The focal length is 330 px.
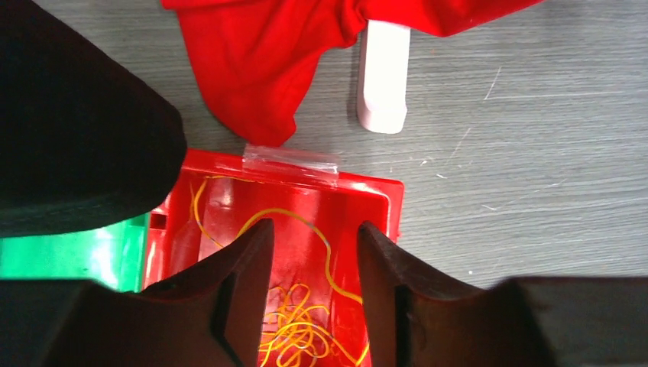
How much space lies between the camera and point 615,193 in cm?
27.5

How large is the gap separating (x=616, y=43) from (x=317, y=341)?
332 millimetres

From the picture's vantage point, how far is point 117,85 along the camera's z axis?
0.08 meters

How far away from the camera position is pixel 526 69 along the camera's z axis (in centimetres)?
25.5

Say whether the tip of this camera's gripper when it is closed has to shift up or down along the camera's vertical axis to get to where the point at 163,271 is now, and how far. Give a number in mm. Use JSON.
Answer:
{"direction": "down", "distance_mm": 22}

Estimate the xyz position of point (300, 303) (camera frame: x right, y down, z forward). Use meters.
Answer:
(-0.014, 0.084, 0.238)

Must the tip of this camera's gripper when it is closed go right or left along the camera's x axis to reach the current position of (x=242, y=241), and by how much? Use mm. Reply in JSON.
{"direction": "left", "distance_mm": 24}

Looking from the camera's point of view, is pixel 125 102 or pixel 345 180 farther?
pixel 345 180

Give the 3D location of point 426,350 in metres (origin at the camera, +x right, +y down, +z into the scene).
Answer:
(0.019, 0.030, 0.060)

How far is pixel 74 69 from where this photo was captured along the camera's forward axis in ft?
0.21

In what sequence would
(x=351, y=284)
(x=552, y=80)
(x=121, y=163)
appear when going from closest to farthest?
(x=121, y=163) < (x=351, y=284) < (x=552, y=80)

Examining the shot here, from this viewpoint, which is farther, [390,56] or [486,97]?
[486,97]

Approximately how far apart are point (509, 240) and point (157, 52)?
295mm

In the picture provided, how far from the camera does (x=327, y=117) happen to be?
0.773 feet

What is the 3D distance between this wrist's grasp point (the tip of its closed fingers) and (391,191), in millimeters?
45

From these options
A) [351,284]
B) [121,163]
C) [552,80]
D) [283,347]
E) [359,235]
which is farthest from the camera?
[552,80]

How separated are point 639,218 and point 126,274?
385mm

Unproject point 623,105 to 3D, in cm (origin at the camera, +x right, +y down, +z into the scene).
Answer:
(25.1, -6.8, 27.0)

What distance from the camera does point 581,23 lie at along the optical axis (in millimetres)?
258

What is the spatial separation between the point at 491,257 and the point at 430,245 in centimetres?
5.4

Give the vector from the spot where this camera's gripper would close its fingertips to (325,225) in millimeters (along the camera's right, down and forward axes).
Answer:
(7, 10, 90)

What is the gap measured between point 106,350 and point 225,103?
0.19 m

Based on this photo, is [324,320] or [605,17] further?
[605,17]

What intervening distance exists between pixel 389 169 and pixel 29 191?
21.3 cm

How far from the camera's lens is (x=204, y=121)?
224 millimetres

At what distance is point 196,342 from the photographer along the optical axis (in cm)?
6.0

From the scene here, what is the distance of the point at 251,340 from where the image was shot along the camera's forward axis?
105mm
